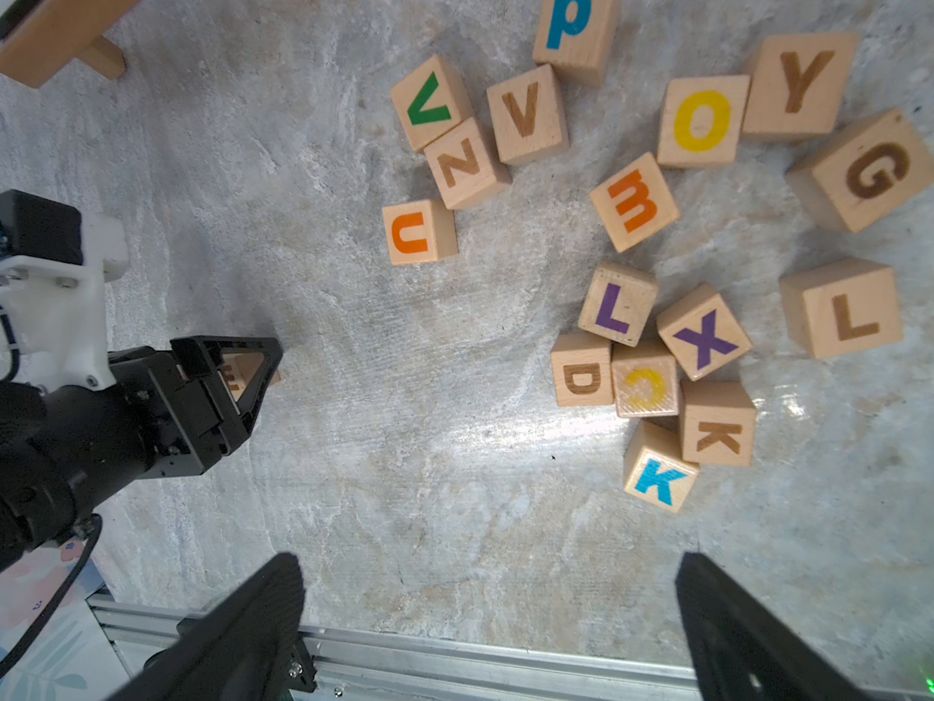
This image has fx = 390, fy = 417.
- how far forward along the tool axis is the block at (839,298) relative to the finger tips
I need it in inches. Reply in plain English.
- The fingertips would draw level with the block at (839,298) after a forward move of 3.6 inches.
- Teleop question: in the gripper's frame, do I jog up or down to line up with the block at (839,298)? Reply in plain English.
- For pointing at the block at (839,298), the required vertical shift in the end effector's frame is up.
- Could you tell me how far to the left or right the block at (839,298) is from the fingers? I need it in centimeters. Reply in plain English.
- The left/right gap between the gripper fingers and the block at (839,298) measures 13.9 centimeters right.
